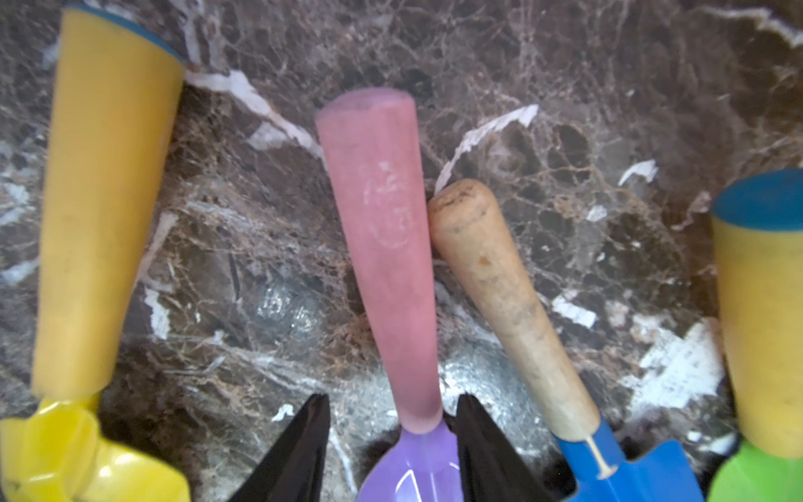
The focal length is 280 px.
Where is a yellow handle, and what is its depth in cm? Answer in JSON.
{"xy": [118, 75], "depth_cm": 7.2}
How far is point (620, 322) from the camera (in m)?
0.11
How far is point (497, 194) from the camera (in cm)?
9.8
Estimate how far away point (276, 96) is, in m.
0.09
